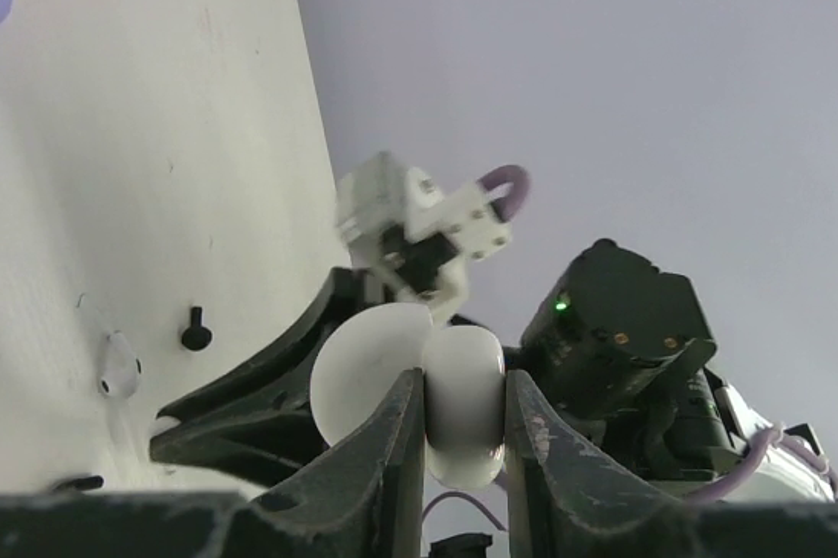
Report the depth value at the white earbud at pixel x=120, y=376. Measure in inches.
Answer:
Close to 11.1 in.
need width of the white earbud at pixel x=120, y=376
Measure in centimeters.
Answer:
The white earbud at pixel x=120, y=376: about 1.9 cm.
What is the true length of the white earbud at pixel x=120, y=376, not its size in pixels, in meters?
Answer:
Estimated 0.029 m.
